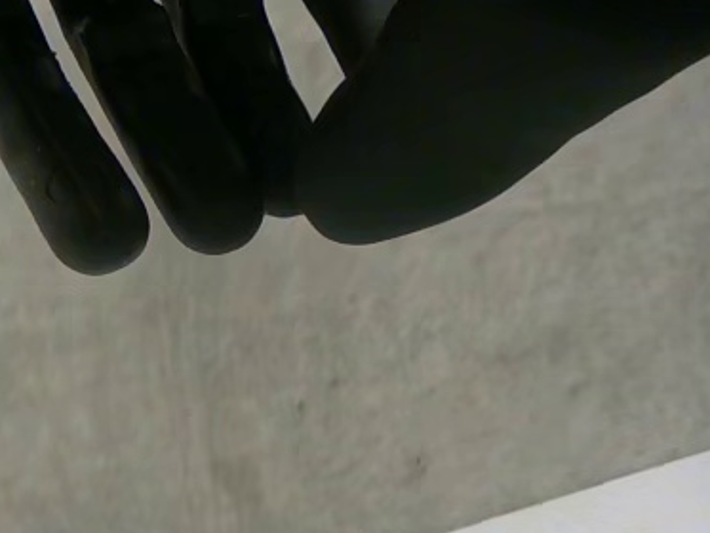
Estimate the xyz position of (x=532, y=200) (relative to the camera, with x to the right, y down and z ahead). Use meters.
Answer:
(0.182, -0.068, 0.789)

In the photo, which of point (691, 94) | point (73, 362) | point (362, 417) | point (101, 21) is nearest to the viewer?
point (101, 21)

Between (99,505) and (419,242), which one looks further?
(419,242)

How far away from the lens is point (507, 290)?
0.775 m

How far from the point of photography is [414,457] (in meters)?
0.727

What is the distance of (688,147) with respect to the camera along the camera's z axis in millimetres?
888

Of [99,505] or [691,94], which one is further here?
[691,94]

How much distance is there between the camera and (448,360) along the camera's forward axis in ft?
2.441

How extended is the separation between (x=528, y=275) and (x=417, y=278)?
0.432ft

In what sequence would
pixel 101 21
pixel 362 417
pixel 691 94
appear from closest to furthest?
pixel 101 21 → pixel 362 417 → pixel 691 94

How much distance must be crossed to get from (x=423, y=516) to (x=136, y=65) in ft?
2.212

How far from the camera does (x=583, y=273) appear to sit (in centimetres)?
81.9

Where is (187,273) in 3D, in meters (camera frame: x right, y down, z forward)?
(-0.143, 0.006, 0.628)

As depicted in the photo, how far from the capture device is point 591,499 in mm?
791

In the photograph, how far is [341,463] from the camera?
0.693 m

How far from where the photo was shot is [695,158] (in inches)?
35.15

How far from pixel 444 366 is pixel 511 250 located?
14.0 centimetres

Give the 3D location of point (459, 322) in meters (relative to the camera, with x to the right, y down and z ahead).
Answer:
(0.102, 0.056, 0.750)

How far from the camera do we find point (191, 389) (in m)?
0.630

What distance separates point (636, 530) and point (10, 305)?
0.582 m

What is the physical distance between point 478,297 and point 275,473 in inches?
10.43

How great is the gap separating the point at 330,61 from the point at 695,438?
607mm
